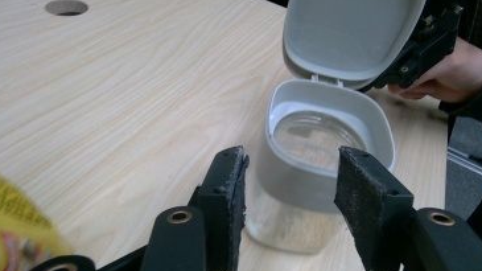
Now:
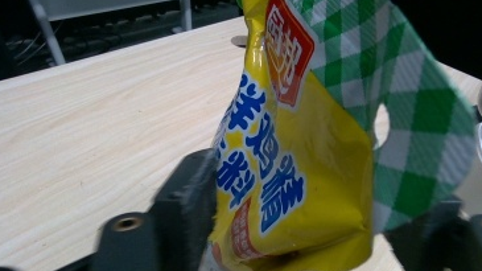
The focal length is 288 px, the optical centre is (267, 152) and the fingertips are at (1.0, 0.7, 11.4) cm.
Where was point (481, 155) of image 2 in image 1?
[267, 128]
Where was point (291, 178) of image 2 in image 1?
out of view
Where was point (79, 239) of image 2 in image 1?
out of view
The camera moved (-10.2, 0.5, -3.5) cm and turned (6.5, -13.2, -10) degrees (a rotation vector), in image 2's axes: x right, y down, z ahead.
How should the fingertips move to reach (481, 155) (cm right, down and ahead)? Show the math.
Match in image 1: (267, 128)
Lens distortion: small
Corrected for the turn = (267, 128) rotated by (-6.5, 13.2, 10) degrees = (336, 167)
Parallax in x = 336 - 481 = -145 px
Pixels from centre = 336 - 267 = 69 px
Depth = (focal length × move right - pixels from centre × move ahead) / parallax = (288 × (-10.2) - 69 × (-3.5)) / (-145) = (-2937.6 - (-241.5)) / (-145) = -2696.1 / (-145) = 18.6 cm
Right of the camera ≈ 14.0 cm
Down from the camera ≈ 0.2 cm
From the fingertips = (right, down, depth) - fingertips = (14.0, 0.2, 18.6) - (1.0, 0.7, 11.4) = (13.0, -0.5, 7.2) cm
Between the fingers? no
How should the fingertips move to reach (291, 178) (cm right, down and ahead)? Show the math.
Match in image 1: out of view, so can't triangulate
Depth ≈ 8.0 cm
Right of the camera = (x - centre x) × depth / focal length = (291 - 267) × 8.0 / 288 = 0.7 cm
Down from the camera = (y - centre y) × depth / focal length = (178 - 152) × 8.0 / 288 = 0.7 cm
From the fingertips = (right, down, depth) - fingertips = (0.7, 0.7, 8.0) - (1.0, 0.7, 11.4) = (-0.3, 0.0, -3.4) cm
Between the fingers? maybe
